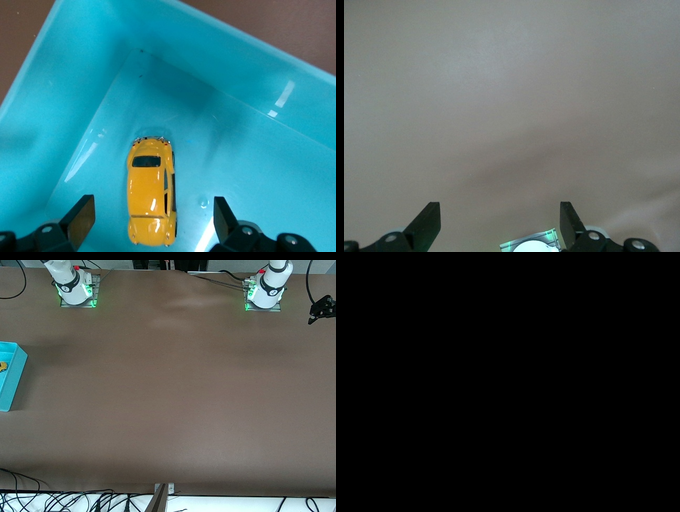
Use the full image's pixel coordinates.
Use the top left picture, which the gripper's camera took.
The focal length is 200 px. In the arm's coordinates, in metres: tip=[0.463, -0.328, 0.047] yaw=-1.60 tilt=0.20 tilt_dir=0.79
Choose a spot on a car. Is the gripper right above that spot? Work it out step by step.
Car: at (152, 194)
Going straight down, the gripper lands at: (160, 193)
Gap right in the picture ≈ -0.008 m
Gap up in the picture ≈ -0.002 m
Picture right, in the arm's axes = (cos(yaw), sin(yaw)) = (cos(-1.60), sin(-1.60)) = (-0.029, -1.000)
Picture up, in the arm's axes = (-sin(yaw), cos(yaw)) = (1.000, -0.029)
Move = gap right * picture right + gap up * picture up = -0.008 * (-0.029, -1.000) + (-0.002) * (1.000, -0.029) = (-0.002, 0.008) m
New position = tip + move = (0.463, -0.328) + (-0.002, 0.008) = (0.461, -0.320) m
Distance to move = sqrt((-0.002)^2 + 0.008^2) = 0.008 m
Lined up (within 0.02 m)? 0.008 < 0.02, so yes
